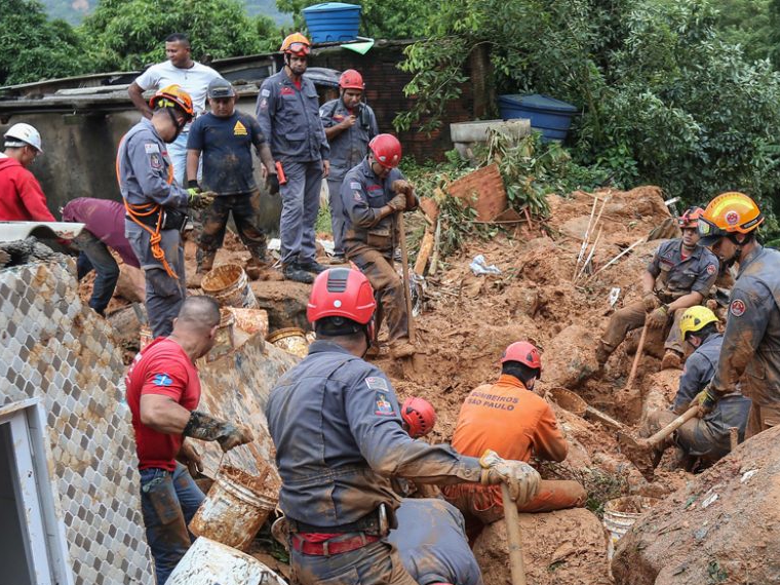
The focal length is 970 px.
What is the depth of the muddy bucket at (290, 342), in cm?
829.7
